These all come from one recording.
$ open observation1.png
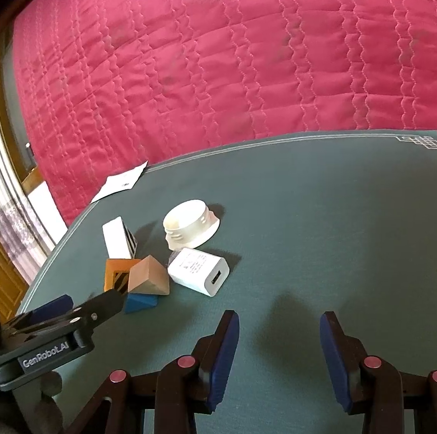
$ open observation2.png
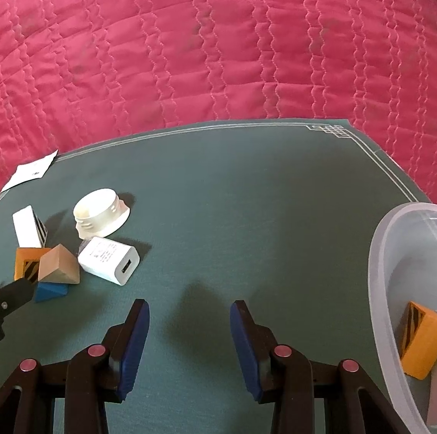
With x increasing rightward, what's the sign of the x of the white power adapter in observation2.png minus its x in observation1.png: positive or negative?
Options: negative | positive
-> negative
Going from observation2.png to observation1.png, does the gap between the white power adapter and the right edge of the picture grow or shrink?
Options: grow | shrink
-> shrink
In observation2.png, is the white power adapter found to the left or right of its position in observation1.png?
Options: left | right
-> left
